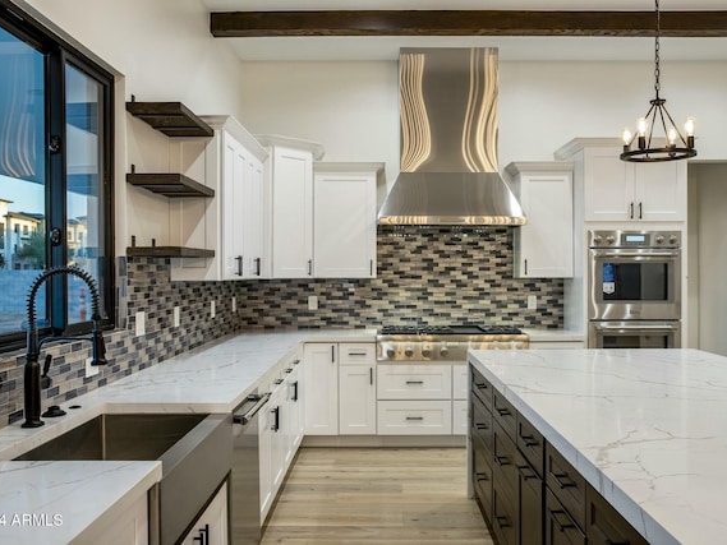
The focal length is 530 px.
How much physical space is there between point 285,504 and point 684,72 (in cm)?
483

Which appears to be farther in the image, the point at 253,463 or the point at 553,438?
the point at 253,463

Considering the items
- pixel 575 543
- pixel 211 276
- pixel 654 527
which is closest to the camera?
pixel 654 527

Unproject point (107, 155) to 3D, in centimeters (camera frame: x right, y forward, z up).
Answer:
(-121, 255, 56)

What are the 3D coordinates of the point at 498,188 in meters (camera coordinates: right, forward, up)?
(1.09, 4.25, 0.68)

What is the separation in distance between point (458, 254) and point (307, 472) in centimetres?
225

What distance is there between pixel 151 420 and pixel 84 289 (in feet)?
2.44

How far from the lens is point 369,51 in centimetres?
454

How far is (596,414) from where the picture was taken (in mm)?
1717

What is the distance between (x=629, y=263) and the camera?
13.6 ft

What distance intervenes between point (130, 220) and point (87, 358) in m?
0.74

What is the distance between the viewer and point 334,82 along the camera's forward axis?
15.7 ft

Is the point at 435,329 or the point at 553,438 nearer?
the point at 553,438

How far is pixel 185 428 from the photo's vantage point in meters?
2.05

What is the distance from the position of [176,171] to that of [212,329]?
1.32 m

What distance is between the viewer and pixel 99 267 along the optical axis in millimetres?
2495

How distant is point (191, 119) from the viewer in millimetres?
2713

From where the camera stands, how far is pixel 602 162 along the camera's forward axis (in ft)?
13.7

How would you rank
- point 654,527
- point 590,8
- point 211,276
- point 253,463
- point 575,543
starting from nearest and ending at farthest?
point 654,527
point 575,543
point 253,463
point 211,276
point 590,8

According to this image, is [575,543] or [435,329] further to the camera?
[435,329]

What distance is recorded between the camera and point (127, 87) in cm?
261

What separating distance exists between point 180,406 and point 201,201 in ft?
4.56

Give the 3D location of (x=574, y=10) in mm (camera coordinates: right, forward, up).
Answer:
(1548, 3853, 1923)
